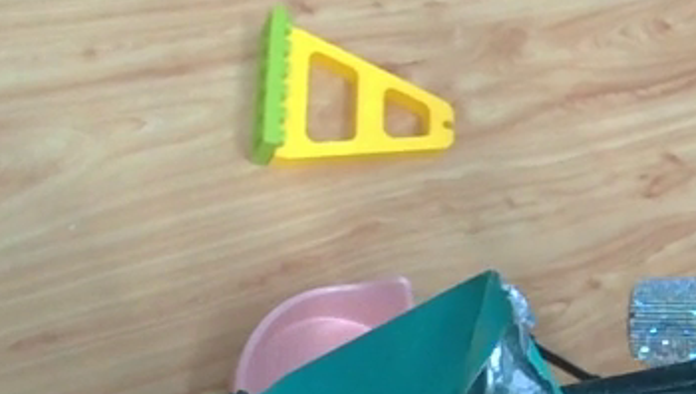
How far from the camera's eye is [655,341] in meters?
0.365

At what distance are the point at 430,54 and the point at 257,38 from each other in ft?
0.418

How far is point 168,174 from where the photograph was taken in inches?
20.72

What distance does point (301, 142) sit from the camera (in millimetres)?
548

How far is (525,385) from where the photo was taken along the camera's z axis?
145 mm

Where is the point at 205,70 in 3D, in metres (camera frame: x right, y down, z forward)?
(-0.090, -0.078, 0.563)

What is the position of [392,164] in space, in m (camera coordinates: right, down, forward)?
(0.030, -0.021, 0.586)

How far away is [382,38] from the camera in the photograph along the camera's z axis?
623 millimetres

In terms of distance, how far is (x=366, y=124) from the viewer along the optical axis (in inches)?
22.54

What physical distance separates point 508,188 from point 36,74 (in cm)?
31.6

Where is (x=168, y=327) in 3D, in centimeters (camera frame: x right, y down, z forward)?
(-10.3, 7.5, 48.9)

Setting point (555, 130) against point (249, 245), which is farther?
point (555, 130)

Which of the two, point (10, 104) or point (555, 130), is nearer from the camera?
point (10, 104)

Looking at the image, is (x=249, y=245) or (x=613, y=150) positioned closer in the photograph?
(x=249, y=245)

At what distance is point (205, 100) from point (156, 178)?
0.210ft

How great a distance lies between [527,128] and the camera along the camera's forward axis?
0.639 meters

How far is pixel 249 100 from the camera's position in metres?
0.566

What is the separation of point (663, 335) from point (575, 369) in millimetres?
182

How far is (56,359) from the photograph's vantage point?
461mm

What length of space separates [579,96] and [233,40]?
0.267m

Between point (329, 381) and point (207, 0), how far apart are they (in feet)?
1.465
